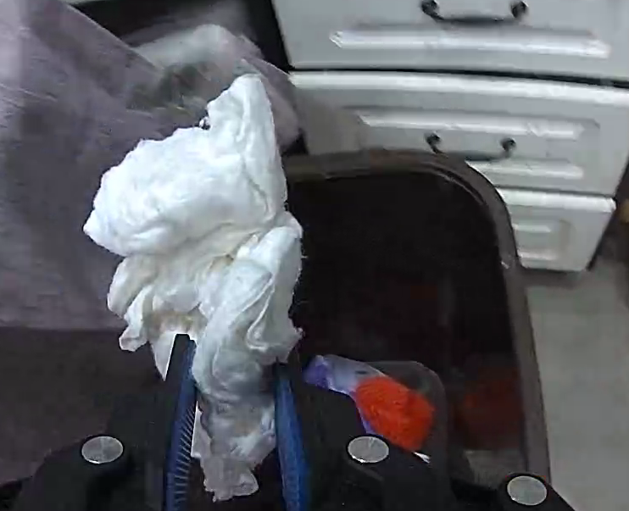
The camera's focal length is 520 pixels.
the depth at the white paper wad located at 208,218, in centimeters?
10.0 cm
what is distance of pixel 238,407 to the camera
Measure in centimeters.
11.1 cm
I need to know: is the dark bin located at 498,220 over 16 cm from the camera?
yes
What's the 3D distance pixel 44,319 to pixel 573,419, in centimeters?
76.6 cm
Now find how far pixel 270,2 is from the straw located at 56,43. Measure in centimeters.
not in this picture
